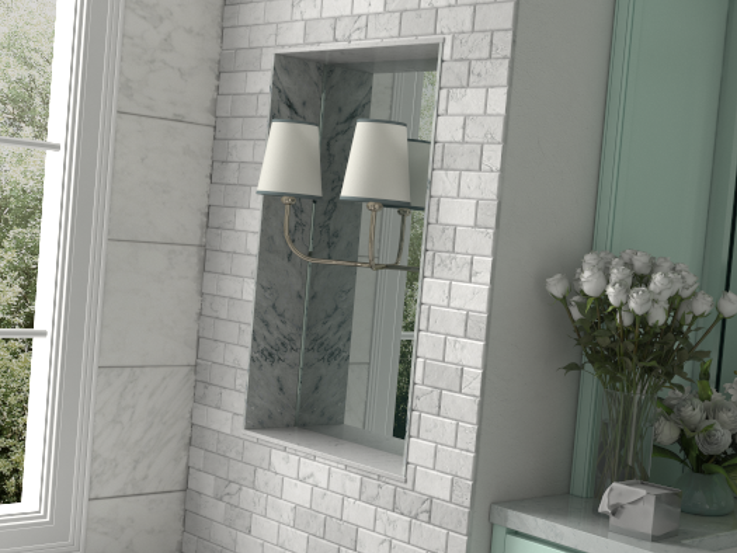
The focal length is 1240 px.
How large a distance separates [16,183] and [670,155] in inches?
255

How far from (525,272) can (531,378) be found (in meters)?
0.26

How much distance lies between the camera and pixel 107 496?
12.1ft

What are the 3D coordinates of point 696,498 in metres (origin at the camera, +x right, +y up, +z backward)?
(0.81, -0.55, -3.02)

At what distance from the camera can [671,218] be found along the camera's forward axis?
3.27m

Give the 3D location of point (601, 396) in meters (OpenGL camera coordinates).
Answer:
(0.59, -0.31, -3.13)

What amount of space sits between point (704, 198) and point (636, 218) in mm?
301

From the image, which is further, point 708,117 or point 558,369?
point 708,117

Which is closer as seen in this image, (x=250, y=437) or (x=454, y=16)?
(x=454, y=16)

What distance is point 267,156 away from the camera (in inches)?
135

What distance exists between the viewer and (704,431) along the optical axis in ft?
9.68

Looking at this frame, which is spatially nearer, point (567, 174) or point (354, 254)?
point (567, 174)

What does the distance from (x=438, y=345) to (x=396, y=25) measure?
2.74 ft

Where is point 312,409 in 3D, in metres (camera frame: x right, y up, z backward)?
(-0.16, -0.39, -3.71)

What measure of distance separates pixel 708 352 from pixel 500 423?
53cm

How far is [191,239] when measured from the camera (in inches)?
150

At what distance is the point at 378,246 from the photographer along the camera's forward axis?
3513 millimetres

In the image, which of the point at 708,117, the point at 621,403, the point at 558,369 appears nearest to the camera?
the point at 621,403

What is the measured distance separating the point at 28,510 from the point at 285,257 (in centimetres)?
101

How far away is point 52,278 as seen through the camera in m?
3.55

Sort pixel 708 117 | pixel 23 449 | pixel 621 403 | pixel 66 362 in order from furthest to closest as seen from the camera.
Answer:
pixel 23 449 → pixel 66 362 → pixel 708 117 → pixel 621 403

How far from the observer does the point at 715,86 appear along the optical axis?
3349 mm

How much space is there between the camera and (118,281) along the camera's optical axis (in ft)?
12.0
